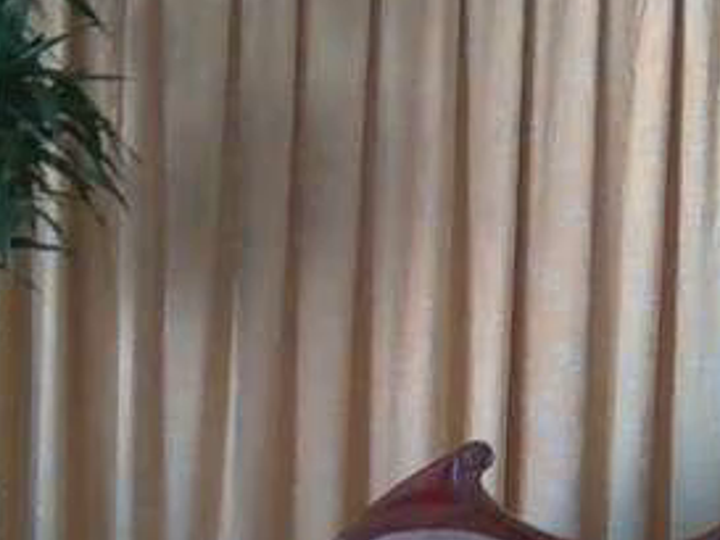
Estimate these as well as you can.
the point at [172, 82] depth from viewpoint - 2.58 m.
lens-to-point at [151, 517] distance - 2.49 m.
the point at [544, 1] camera depth - 2.48 m.
the point at [172, 82] ↔ the point at [544, 1] distance - 0.90 m.
the point at [415, 156] depth - 2.49 m.
